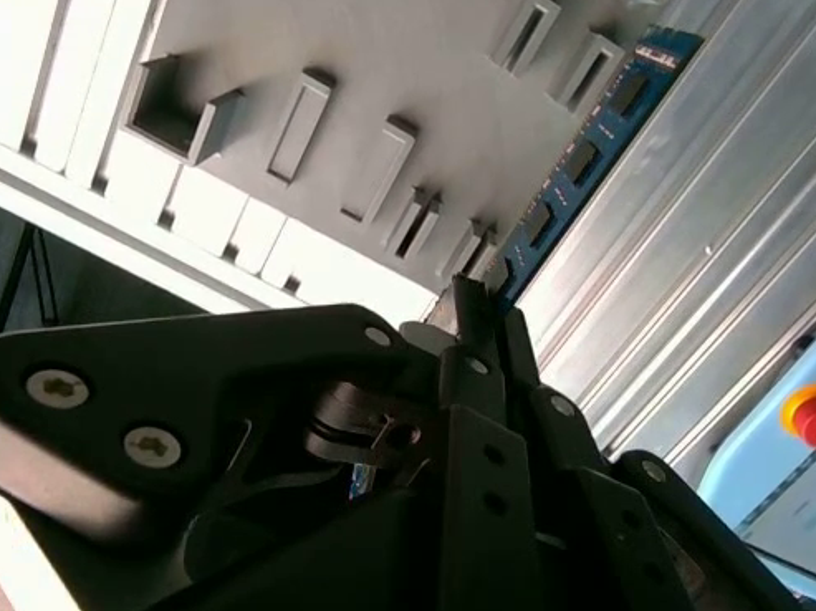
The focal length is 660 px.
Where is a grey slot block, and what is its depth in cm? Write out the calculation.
Position in the image: (308, 103)
Edge pixels: (276, 176), (320, 75)
Span in pixels = √((320 − 276)² + (176 − 75)²) = 110 px
Real span ≈ 5.7 cm
Distance = focal length × real span ÷ span in pixels = 660 × 5.7 ÷ 110 = 34.2 cm
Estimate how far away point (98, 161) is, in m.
0.359
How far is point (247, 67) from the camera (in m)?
0.326
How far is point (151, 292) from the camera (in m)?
1.285
